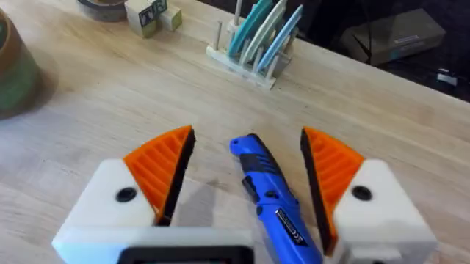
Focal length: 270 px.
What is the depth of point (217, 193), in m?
0.363
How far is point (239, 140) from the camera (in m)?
0.369
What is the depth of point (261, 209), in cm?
33.4
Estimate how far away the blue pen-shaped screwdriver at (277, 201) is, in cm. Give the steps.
Physical span ≈ 5.0 cm
Edge pixels: (256, 210), (292, 195)
Span in pixels = √((292 − 256)² + (210 − 195)²) = 39 px
Depth = focal length × physical span / span in pixels = 270 × 5.0 / 39 = 34.6 cm
